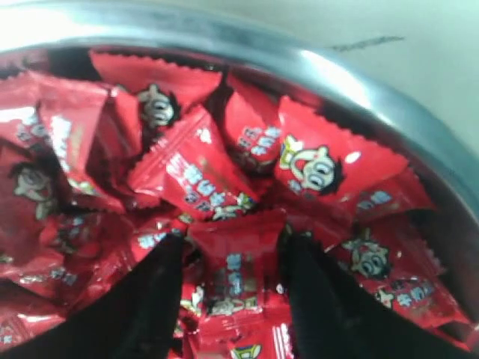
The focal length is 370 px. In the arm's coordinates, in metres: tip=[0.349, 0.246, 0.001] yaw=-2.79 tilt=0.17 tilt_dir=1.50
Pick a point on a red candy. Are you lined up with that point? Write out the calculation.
Red candy: pixel (200, 181)
Where the gripper would land: (236, 262)
Offset right in the image ≈ -0.010 m
Offset up in the image ≈ 0.034 m
Image right, in the arm's axes = (cos(yaw), sin(yaw)) = (cos(-2.79), sin(-2.79)) = (-0.939, -0.344)
Image up, in the arm's axes = (-sin(yaw), cos(yaw)) = (0.344, -0.939)
Move = offset right × image right + offset up × image up = -0.010 × (-0.939, -0.344) + 0.034 × (0.344, -0.939) = (0.021, -0.028) m
Target = tip + move = (0.349, 0.246) + (0.021, -0.028) = (0.370, 0.218) m
Length of the move = √(0.021² + (-0.028)²) = 0.035 m
Lined up (within 0.02 m)? 0.035 ≥ 0.02, so no
